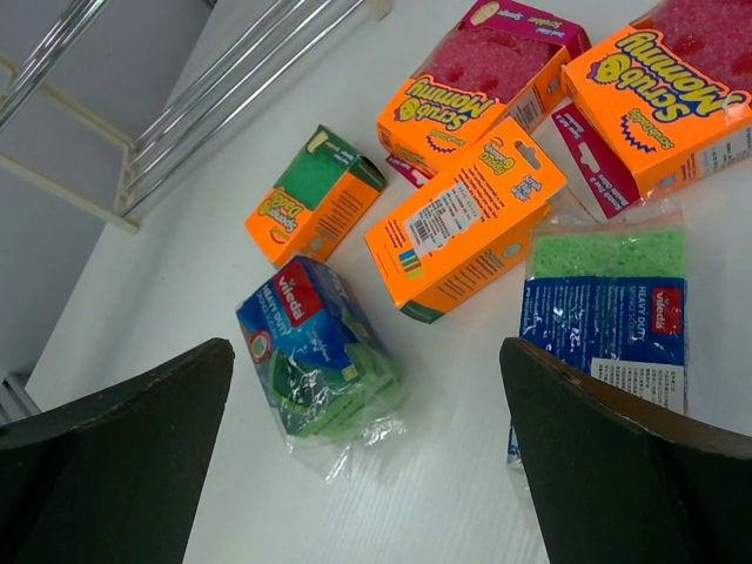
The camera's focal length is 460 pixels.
In the picture, does the path from the orange box at (651, 126) to the orange-and-green Sponge Daddy box at (458, 234) go down or up?
down
Which way along the image's horizontal axis does the orange-and-green Sponge Daddy box at (458, 234) need to go to meet the orange box at (651, 126)? Reply with left or right.
right
I need to know whether the orange-and-green Sponge Daddy box at (458, 234) is too wide for fingers that open to 60 mm. Is it? Yes or no?
Yes.
